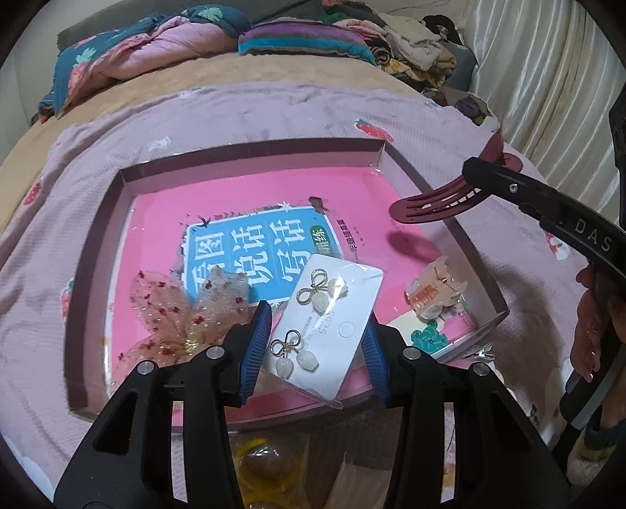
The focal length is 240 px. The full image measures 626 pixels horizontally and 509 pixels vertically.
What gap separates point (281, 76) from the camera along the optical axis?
0.507 meters

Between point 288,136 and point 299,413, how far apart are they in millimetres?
293

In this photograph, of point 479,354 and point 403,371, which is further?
point 479,354

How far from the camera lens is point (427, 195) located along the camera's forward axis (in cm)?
16.0

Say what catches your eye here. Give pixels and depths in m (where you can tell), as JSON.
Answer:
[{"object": "pink tray", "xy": [250, 157], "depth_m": 0.229}, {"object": "sheer sequin bow", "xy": [176, 317], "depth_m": 0.118}, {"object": "clear bag", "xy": [258, 466]}, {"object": "white earring card", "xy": [331, 321], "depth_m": 0.109}]

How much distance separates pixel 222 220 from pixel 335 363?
0.505 ft

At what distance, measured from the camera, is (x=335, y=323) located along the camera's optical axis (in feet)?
0.354

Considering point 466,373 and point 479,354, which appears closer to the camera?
point 466,373

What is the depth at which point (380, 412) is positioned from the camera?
0.121 meters

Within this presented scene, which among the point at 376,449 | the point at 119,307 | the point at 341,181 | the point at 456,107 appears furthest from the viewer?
the point at 456,107

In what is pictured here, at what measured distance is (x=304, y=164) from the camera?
251 mm

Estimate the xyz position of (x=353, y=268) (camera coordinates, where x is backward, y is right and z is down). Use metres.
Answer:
(-0.122, 0.021, 0.010)

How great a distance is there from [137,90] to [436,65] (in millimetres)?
1710

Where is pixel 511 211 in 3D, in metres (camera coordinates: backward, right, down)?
(-0.264, 0.295, -0.057)

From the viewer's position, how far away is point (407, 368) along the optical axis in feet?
0.229

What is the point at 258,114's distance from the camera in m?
0.319

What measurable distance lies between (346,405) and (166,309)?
0.367 ft

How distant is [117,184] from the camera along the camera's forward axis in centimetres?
17.7
